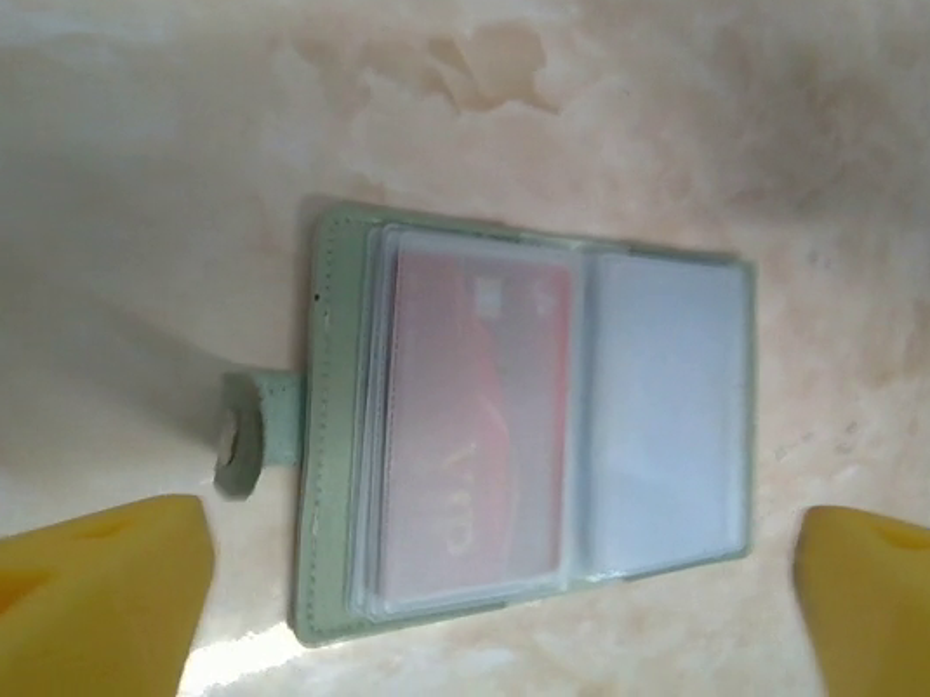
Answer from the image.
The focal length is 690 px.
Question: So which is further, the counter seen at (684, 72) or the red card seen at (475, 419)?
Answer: The counter.

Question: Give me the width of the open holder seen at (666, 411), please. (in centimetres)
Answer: 10.3 cm.

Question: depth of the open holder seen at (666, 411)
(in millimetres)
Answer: 216 mm.

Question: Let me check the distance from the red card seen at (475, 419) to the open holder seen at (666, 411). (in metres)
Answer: 0.069 m.

